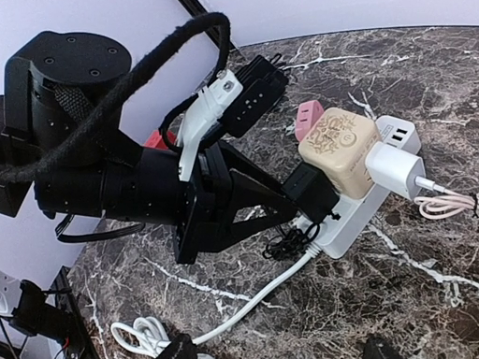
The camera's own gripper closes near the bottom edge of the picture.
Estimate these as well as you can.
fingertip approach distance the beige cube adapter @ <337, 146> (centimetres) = 18.9
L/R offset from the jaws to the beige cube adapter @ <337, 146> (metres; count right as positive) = 0.047
